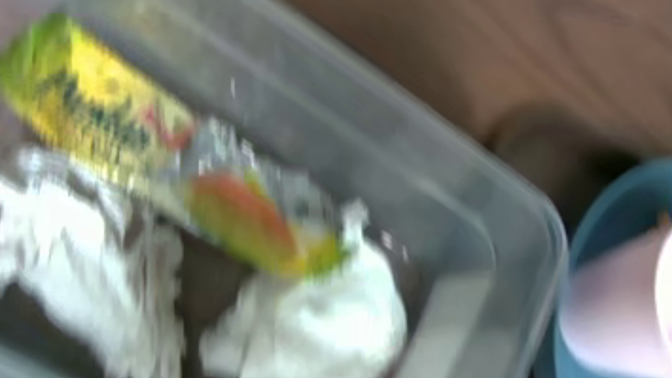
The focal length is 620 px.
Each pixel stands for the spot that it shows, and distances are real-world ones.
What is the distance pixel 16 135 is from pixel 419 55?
0.631 feet

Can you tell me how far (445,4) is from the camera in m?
0.34

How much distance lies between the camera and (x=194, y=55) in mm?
258

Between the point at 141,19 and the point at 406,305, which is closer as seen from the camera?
the point at 141,19

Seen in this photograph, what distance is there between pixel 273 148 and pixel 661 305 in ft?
0.59

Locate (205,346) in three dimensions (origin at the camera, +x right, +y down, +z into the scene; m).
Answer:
(-0.054, 0.066, 0.259)

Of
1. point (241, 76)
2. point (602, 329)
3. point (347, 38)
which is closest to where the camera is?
point (241, 76)

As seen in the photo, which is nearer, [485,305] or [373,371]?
[485,305]

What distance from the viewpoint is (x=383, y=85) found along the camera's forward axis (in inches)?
7.79

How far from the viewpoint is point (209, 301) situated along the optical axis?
26.6cm

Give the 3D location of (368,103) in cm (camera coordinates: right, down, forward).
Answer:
(1.1, -2.8, 20.5)

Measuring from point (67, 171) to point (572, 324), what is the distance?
0.23 meters

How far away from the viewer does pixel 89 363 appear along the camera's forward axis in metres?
0.24

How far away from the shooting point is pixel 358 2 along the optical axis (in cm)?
32.8

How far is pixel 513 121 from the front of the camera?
33.9cm

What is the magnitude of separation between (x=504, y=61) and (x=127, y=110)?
0.21 metres

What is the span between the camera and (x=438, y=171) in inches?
8.57

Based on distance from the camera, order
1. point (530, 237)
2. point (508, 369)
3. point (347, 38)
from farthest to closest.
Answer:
point (347, 38) → point (530, 237) → point (508, 369)

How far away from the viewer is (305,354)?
0.25m

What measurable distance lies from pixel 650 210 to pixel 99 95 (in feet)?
0.90

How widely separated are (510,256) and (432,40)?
0.510 feet

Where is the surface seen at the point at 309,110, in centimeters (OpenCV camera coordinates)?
(-0.9, -2.8, 22.8)

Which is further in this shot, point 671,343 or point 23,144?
point 23,144
